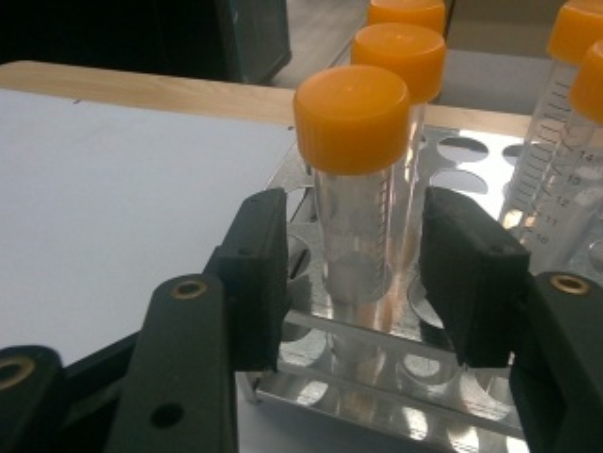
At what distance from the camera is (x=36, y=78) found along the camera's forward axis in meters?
0.46

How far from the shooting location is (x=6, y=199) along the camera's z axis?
27.2cm

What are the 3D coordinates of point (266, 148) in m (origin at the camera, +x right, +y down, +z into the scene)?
(-0.024, -0.056, 0.296)

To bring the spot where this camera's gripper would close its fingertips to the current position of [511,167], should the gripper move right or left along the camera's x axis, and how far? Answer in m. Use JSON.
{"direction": "right", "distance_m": 0.059}

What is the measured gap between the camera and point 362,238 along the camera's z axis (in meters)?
0.08

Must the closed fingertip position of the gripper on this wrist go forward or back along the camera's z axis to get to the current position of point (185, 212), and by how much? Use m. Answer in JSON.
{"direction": "forward", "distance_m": 0.138}

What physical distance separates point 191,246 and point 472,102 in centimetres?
178.9

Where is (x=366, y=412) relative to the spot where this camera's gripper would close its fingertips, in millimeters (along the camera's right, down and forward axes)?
(7, 58, 28)

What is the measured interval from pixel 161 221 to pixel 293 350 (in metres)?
0.16

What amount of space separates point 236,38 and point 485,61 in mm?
1317

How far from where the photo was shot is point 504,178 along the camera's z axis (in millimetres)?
136

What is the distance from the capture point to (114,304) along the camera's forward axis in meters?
0.20

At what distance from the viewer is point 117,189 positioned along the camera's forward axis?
271 mm

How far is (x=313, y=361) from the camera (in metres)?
0.11

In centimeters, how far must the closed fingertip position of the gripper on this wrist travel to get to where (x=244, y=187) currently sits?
16.4

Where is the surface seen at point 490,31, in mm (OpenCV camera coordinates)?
(572, -589, 1198)

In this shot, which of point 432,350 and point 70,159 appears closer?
point 432,350

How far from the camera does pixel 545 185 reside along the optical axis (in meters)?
0.10

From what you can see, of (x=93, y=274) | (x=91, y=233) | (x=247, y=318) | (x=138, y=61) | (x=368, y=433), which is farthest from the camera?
(x=138, y=61)

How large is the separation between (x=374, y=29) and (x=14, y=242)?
239 millimetres

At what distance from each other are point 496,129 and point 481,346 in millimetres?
304

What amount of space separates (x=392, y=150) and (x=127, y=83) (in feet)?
1.46

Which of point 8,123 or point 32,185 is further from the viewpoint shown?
point 8,123

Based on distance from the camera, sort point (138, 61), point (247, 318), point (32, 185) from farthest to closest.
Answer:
point (138, 61) → point (32, 185) → point (247, 318)

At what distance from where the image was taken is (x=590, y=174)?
8.5 cm

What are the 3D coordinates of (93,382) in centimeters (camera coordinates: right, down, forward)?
(-3.2, 2.4, 6.5)

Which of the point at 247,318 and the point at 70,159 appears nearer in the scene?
the point at 247,318
